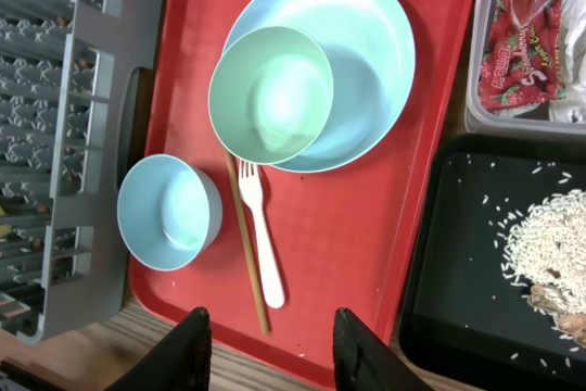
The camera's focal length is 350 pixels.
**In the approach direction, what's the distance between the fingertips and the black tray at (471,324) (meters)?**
0.151

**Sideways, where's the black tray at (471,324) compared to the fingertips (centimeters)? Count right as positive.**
16.7

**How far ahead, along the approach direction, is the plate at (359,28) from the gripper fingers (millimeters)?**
277

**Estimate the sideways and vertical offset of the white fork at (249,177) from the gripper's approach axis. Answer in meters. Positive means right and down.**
(-0.024, 0.062)

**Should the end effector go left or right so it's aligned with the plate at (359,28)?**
right

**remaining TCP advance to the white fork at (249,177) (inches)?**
10.3

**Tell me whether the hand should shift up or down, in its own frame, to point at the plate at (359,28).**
up

